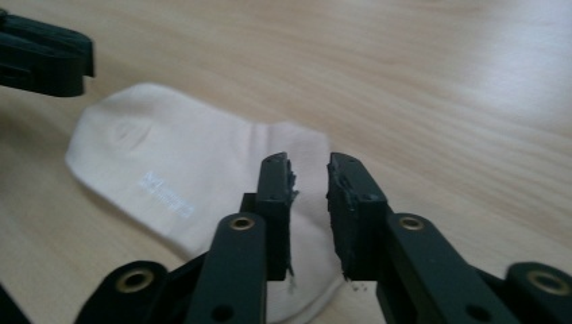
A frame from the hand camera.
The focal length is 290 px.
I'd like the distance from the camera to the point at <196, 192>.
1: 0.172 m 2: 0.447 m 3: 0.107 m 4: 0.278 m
1
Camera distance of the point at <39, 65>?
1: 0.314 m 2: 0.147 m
2
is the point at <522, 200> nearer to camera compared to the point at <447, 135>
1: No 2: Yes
2
